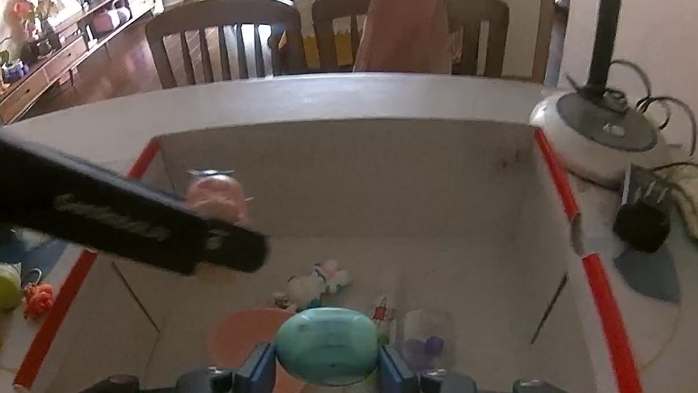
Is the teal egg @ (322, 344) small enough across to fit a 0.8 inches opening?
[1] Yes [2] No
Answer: 2
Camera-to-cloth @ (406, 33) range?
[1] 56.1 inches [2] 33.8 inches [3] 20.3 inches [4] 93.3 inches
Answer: 2
